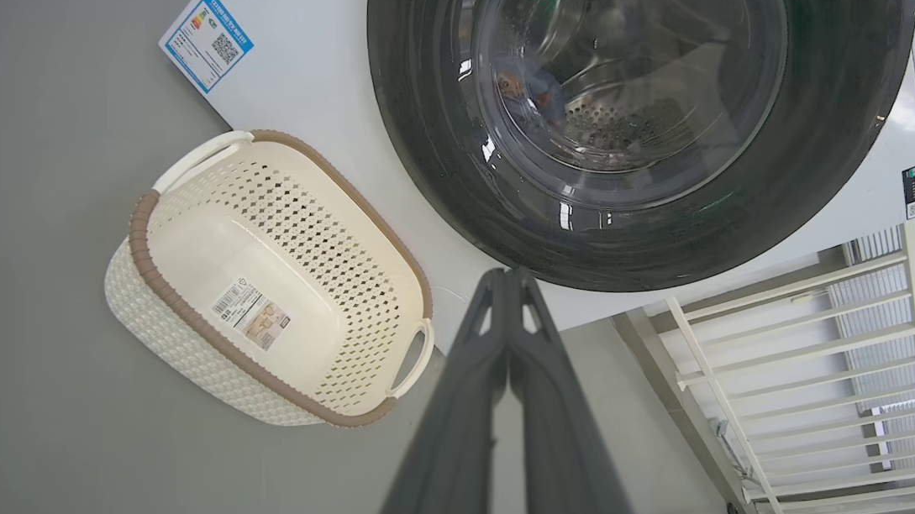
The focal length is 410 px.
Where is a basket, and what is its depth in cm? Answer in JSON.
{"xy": [318, 250], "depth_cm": 51.9}
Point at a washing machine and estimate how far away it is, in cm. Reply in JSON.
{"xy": [318, 81], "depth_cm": 44.8}
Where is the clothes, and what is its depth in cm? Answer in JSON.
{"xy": [527, 90], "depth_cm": 45.0}
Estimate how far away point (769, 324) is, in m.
1.591
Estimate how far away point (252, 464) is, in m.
0.395
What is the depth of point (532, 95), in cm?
45.3
